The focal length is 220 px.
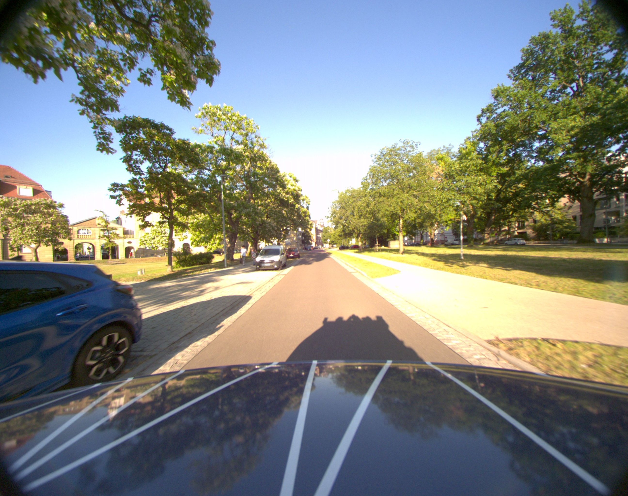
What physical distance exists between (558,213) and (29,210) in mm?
98595

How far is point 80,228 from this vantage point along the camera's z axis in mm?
54827

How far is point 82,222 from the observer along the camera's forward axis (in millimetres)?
55118

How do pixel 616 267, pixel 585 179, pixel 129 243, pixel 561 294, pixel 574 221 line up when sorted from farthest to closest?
pixel 129 243 > pixel 574 221 > pixel 585 179 > pixel 616 267 > pixel 561 294

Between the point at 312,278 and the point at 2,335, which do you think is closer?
the point at 2,335

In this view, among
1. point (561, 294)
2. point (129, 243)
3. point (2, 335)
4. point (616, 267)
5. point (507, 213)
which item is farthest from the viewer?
point (129, 243)

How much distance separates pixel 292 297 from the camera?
24.6 ft

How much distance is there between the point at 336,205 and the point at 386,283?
33.3m

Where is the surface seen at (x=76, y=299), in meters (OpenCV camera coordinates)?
(-2.79, 0.58, 2.59)

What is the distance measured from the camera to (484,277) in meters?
8.85

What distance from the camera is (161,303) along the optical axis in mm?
6763

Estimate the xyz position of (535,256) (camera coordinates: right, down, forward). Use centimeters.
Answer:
(1517, 41, 1521)

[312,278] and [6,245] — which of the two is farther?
[6,245]

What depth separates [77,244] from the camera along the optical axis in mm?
54491

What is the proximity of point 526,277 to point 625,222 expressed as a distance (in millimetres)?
2775

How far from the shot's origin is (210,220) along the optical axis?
82.3 ft

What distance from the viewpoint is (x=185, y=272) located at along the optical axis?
553 inches

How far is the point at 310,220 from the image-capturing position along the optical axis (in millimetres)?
49570

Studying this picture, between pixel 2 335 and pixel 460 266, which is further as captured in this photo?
pixel 460 266

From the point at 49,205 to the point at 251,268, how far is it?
154 ft

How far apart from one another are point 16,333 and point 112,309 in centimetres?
82

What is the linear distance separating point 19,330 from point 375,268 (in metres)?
13.6

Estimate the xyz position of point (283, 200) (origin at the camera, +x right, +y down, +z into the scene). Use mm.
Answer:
(-4768, -7448, 32823)
